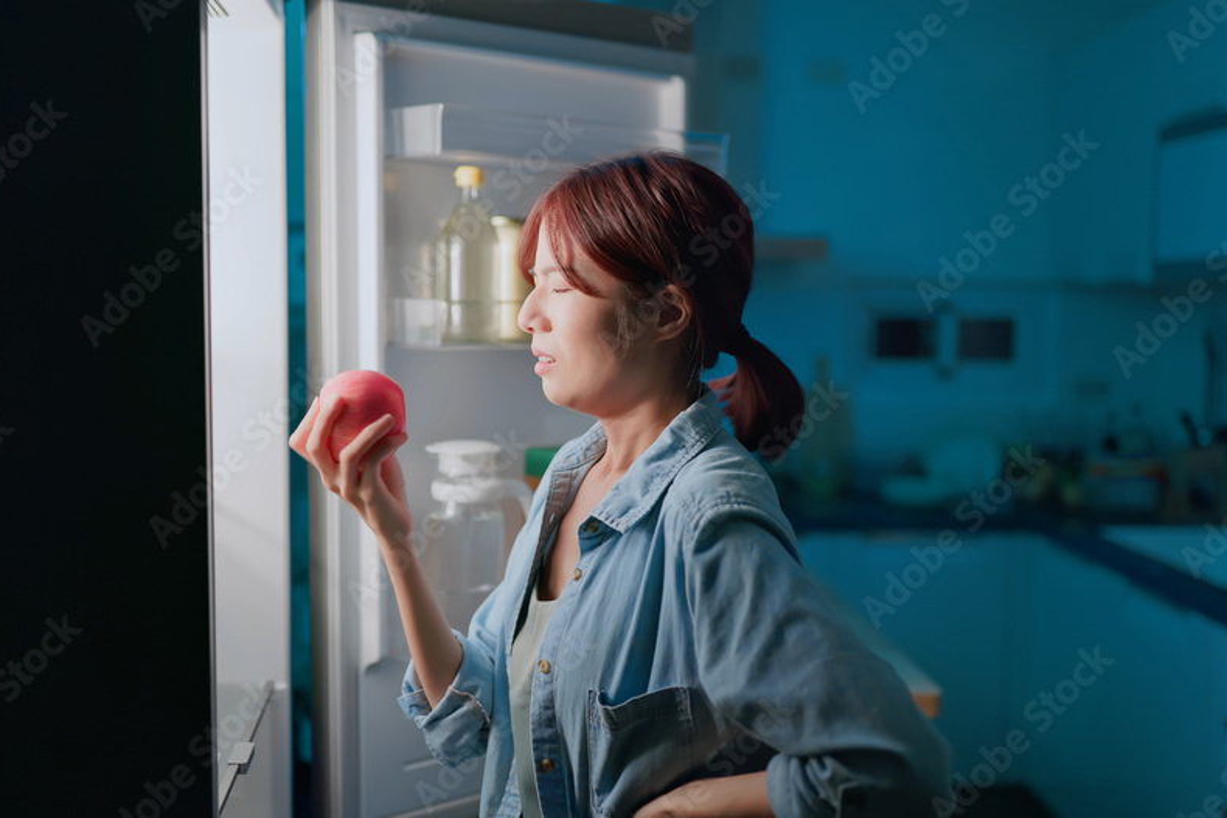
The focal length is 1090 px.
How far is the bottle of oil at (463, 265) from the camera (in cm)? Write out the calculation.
Edges: (466, 165), (466, 342)
Real span ≈ 19.4 cm
Span in the image = 342 - 165 = 177 px
Distance from the camera = focal length × real span / span in the image = 1090 × 19.4 / 177 = 119.5 cm
